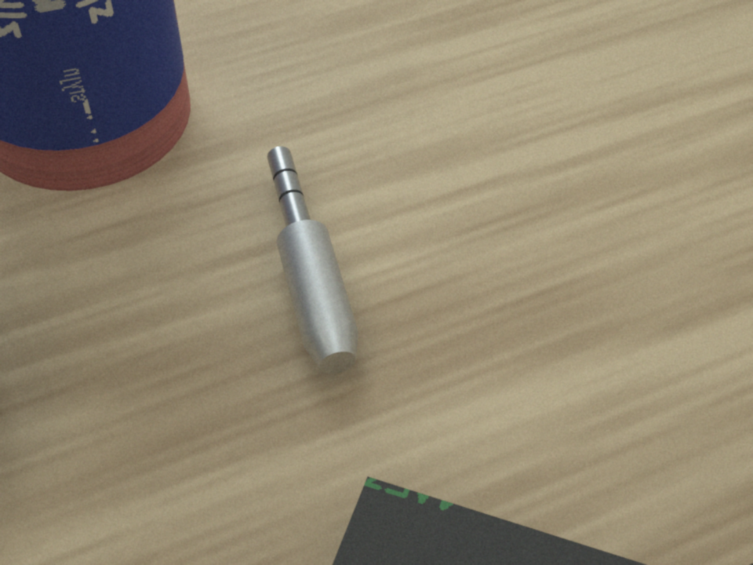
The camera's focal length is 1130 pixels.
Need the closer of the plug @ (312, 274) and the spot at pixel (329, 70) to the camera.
Should be the plug @ (312, 274).

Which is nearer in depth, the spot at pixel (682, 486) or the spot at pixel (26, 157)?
The nearer one is the spot at pixel (682, 486).

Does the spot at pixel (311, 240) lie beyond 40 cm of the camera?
No.

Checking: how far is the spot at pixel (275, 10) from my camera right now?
Approximately 34.2 cm.

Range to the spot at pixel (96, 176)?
Close to 29.4 cm.

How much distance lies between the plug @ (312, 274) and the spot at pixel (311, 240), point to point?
Approximately 1.0 cm.

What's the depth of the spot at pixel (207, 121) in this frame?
Maybe 31.2 cm.

